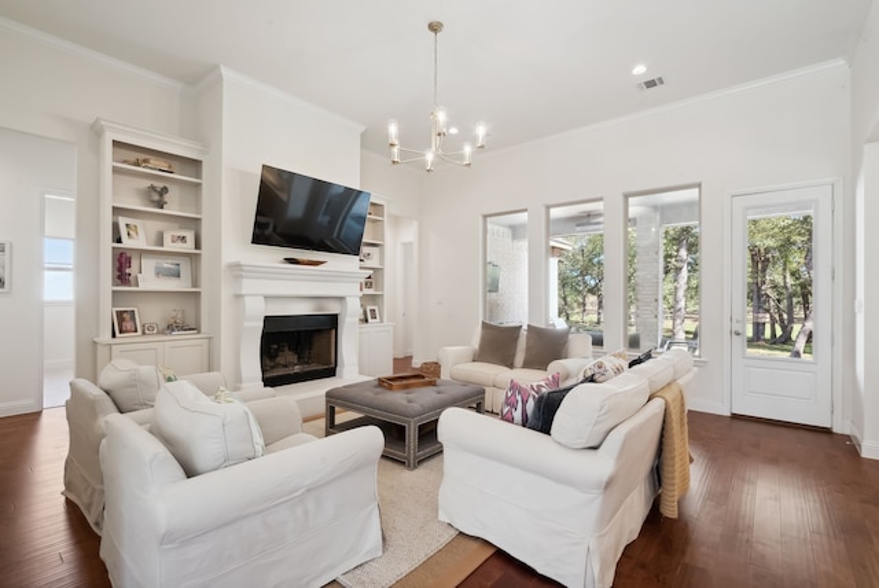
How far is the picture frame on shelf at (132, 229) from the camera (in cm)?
403.1
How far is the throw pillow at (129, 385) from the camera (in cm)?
236.1
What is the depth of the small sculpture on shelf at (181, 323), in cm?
430.5
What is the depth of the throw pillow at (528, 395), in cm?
219.5
